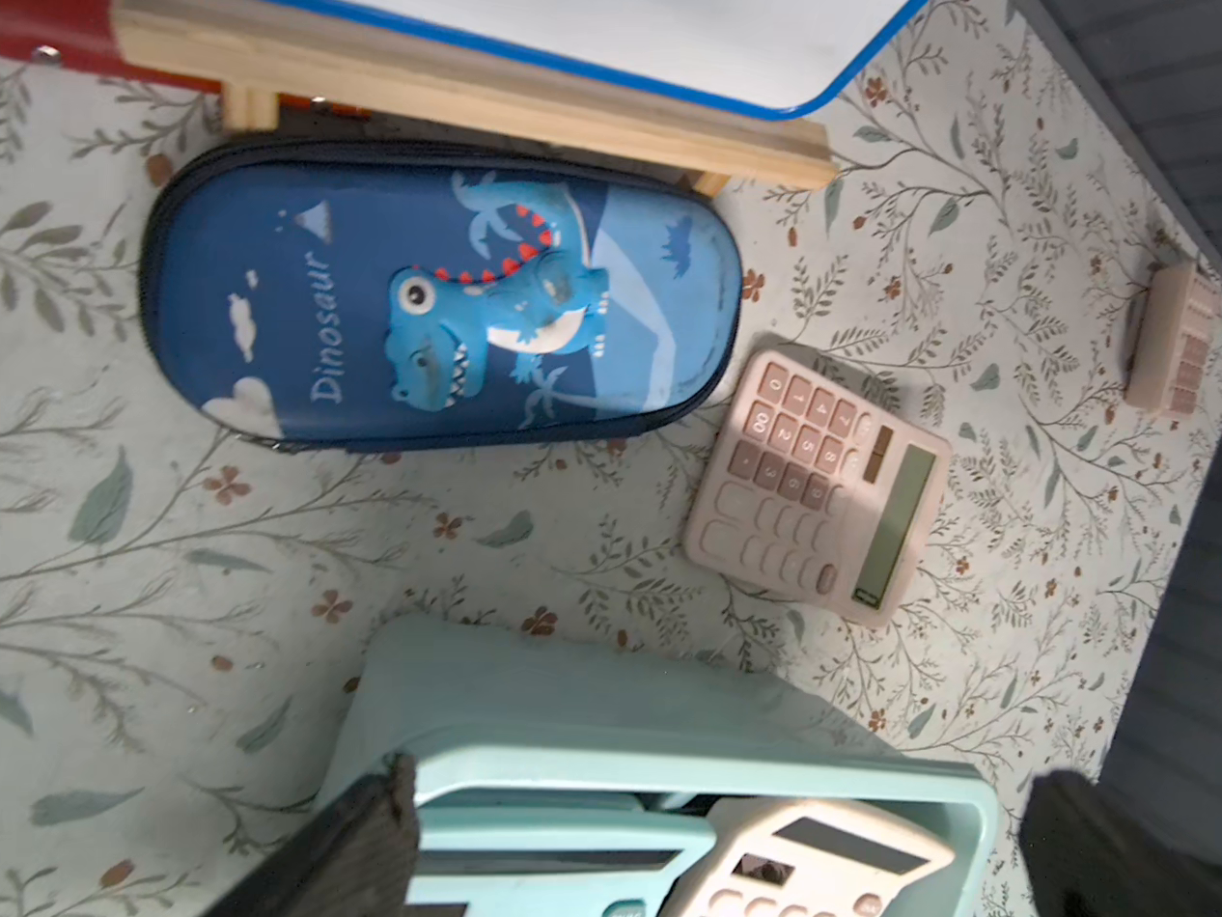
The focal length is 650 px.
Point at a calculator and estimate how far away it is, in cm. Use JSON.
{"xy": [818, 500], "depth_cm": 37.8}
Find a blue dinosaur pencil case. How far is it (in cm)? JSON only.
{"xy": [386, 295], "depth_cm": 23.7}
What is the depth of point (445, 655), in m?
0.260
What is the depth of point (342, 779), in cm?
21.9
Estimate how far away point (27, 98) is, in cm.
20.6
